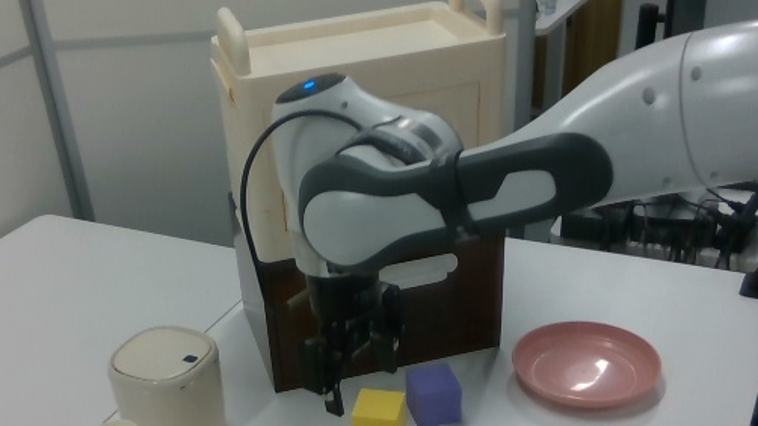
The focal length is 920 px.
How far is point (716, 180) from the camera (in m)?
0.65
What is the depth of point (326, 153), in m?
0.83
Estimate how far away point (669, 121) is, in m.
0.63
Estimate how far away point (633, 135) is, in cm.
64.2
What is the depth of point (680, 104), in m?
0.62
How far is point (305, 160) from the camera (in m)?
0.84
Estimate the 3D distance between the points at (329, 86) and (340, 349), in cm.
27.3
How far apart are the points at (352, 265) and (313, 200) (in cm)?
6.3
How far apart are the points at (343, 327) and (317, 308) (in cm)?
3.3
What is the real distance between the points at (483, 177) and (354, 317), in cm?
28.2
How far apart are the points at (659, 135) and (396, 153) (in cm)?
21.2
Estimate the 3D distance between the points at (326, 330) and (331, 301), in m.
0.04
